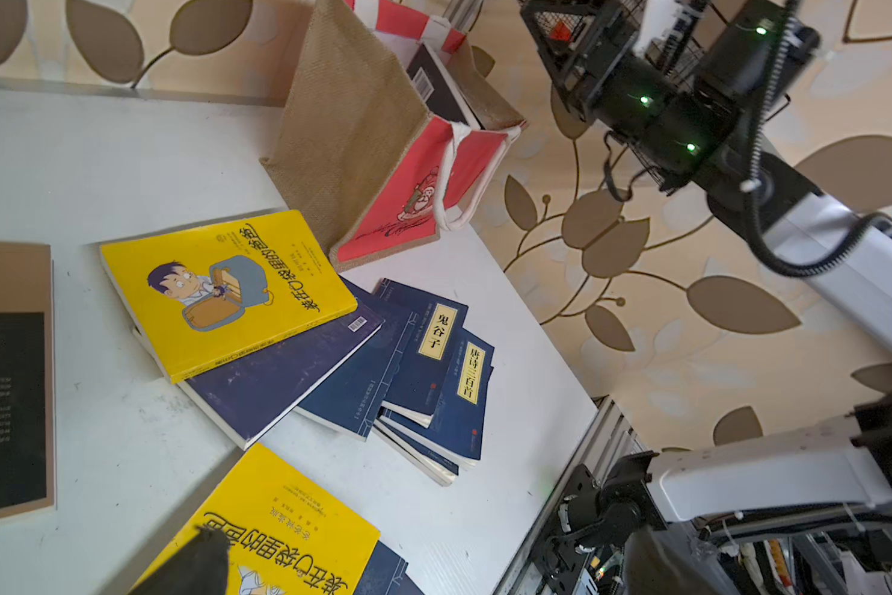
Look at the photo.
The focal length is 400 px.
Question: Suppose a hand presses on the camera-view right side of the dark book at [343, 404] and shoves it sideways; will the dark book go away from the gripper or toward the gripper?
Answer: away from the gripper

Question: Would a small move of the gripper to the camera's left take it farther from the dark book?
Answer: no

